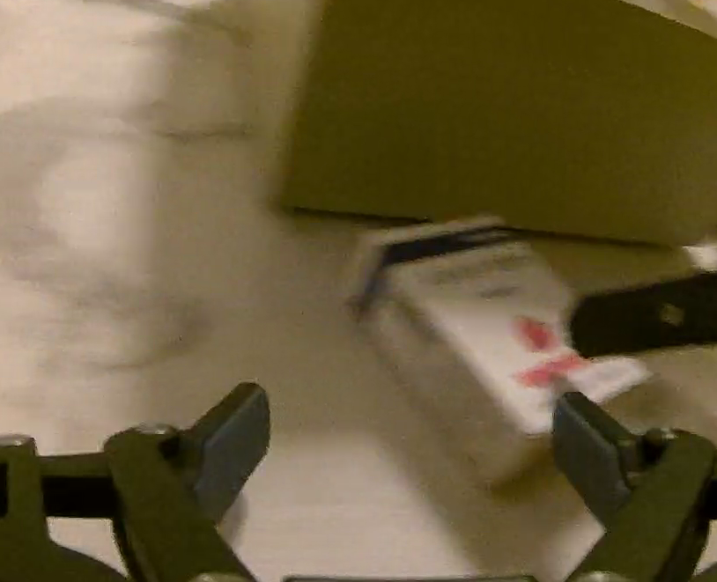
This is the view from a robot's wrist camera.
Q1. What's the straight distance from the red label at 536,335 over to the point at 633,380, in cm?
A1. Just about 3.5 cm.

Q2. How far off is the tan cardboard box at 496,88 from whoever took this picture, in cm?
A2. Roughly 23.4 cm.

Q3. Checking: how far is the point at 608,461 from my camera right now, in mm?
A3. 107 mm or so.

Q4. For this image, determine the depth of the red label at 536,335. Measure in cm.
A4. Looks like 18.9 cm.

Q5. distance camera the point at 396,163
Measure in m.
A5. The point at 396,163 sits about 0.250 m away.

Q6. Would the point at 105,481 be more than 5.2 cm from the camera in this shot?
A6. Yep.

